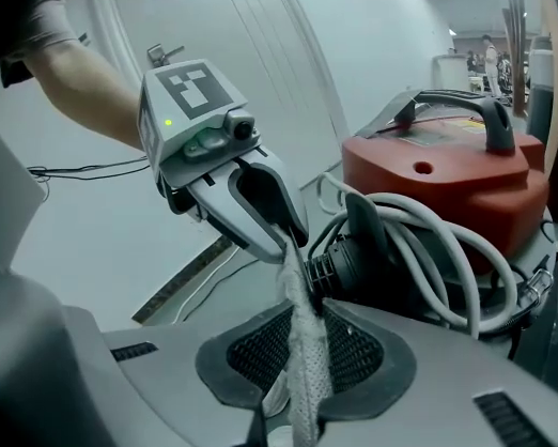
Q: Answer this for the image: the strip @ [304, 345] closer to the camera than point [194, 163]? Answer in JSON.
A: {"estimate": true}
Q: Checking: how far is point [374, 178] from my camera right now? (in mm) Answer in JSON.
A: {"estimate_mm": 103}
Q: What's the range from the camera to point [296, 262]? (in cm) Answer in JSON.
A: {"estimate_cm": 12.6}
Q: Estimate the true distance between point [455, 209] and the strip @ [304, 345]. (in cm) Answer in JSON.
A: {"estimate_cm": 13.4}
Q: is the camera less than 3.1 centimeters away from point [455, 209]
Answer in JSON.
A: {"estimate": false}
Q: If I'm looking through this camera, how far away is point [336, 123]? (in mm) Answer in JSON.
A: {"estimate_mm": 961}
